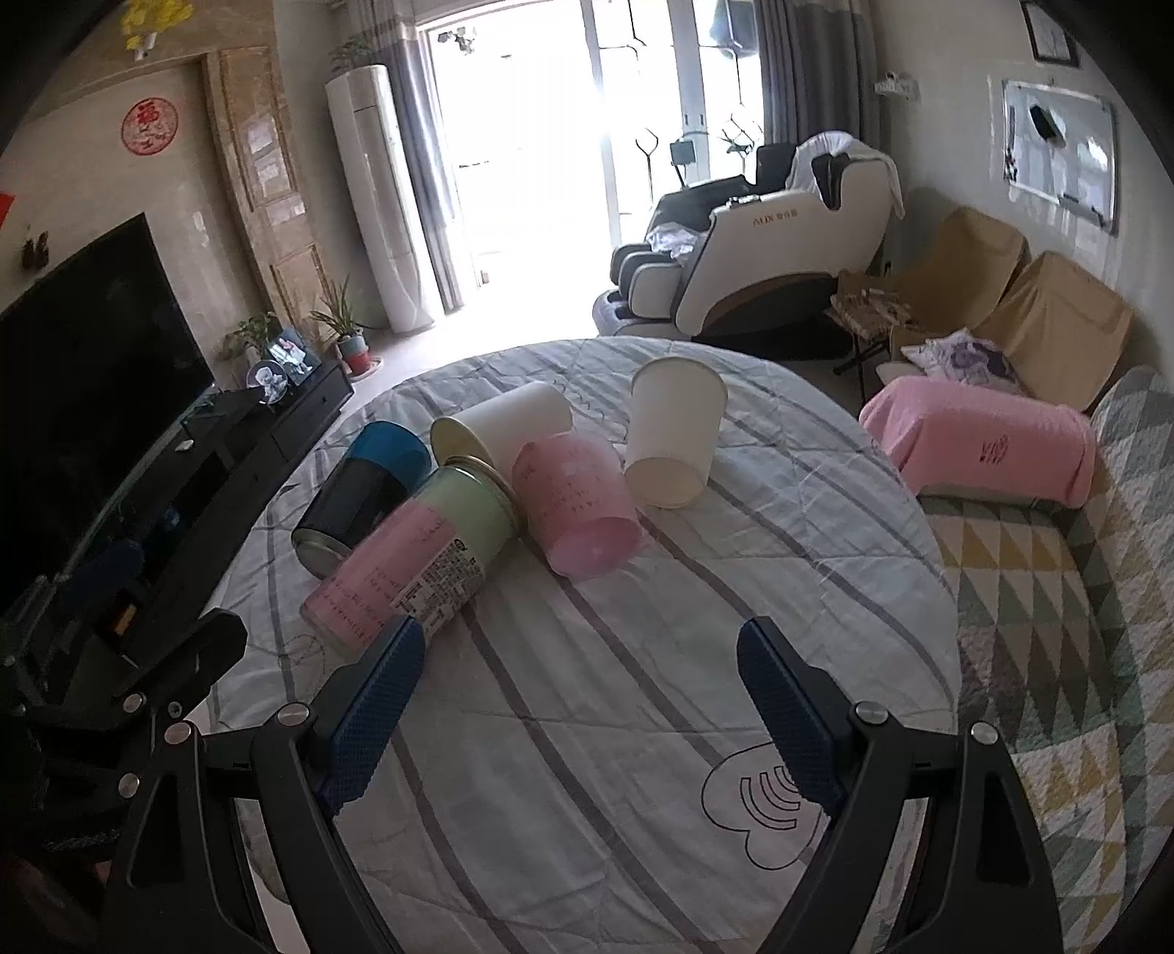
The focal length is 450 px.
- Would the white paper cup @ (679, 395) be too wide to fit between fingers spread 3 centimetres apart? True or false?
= true
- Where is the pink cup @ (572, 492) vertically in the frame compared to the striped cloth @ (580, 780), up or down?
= up
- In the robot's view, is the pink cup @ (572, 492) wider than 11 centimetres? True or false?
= false
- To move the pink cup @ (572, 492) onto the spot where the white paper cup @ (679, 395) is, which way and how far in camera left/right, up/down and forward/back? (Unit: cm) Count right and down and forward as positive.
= +6.9, -6.5, +4.7
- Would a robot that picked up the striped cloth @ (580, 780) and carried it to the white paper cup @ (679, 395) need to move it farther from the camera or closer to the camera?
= farther
